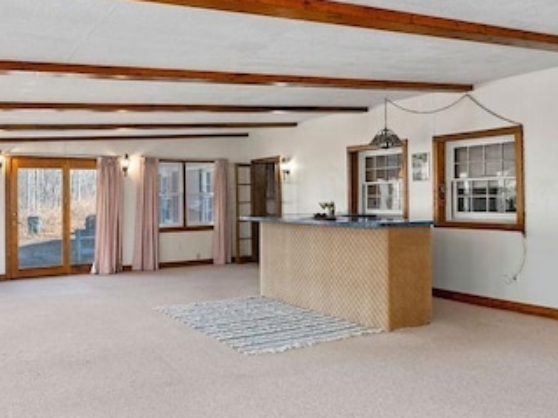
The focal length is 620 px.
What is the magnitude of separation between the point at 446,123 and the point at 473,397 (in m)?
4.36

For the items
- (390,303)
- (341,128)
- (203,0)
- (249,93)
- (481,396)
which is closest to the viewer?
(203,0)

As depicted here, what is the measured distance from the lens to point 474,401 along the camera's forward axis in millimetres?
3807

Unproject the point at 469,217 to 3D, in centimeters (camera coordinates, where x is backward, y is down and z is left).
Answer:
(-753, 11, -227)

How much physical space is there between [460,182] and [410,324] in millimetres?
2421

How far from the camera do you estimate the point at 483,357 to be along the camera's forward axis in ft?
15.9

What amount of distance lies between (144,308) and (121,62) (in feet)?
10.5

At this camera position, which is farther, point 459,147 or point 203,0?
point 459,147

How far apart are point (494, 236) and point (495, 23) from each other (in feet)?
10.7

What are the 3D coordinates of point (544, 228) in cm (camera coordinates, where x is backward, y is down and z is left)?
(-646, 20, -272)

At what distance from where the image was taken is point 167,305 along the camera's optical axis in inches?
288

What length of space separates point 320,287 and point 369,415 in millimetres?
3137

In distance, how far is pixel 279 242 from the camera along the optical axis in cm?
758

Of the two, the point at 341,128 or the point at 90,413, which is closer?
the point at 90,413

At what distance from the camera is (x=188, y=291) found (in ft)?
27.6

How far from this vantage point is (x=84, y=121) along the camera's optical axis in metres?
8.10

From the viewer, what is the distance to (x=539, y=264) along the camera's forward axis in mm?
6501

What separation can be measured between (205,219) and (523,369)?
26.3ft

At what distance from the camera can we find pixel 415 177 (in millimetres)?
8035

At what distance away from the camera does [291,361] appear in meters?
4.75

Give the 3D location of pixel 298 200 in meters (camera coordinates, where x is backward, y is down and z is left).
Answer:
(-10.49, -0.14, -0.31)

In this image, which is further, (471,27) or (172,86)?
(172,86)

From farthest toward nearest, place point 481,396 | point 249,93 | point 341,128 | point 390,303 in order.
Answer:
point 341,128, point 249,93, point 390,303, point 481,396
